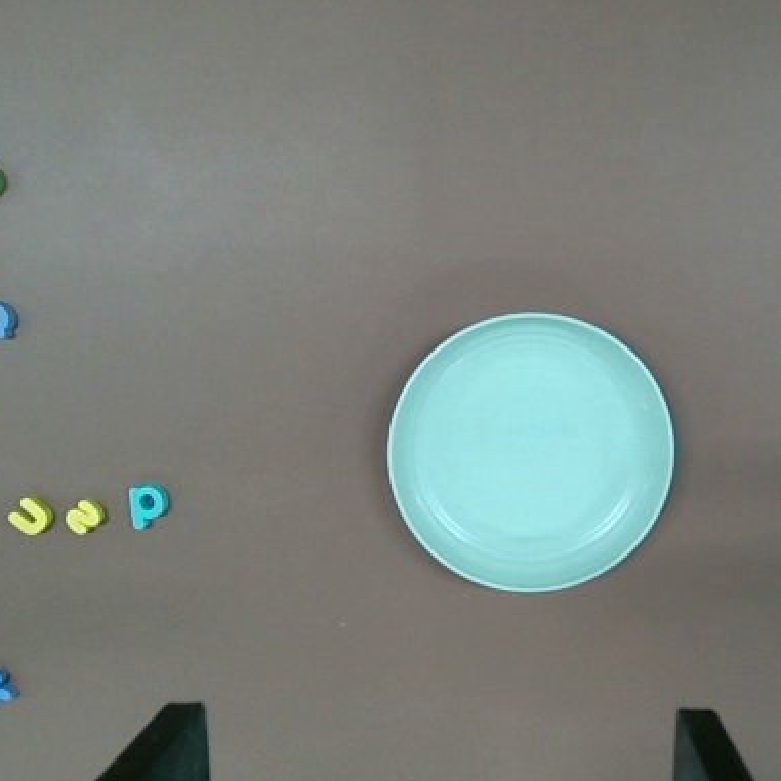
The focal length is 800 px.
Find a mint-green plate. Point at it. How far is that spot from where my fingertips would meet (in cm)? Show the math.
Where the fingertips would meet: at (448, 726), depth ≈ 16.4 cm
Mint-green plate: at (529, 445), depth ≈ 56.9 cm
Ahead = object depth - fingertip depth = 56.9 - 16.4 = 40.5 cm
Right of the fingertips ≈ 3.1 cm
Down from the fingertips ≈ -5.4 cm
Total distance = √(ahead² + right² + down²) = √(40.5² + 3.1² + (-5.4)²) = 41.0 cm
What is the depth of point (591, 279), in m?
0.553
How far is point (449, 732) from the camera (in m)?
0.615
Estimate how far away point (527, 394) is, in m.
0.561
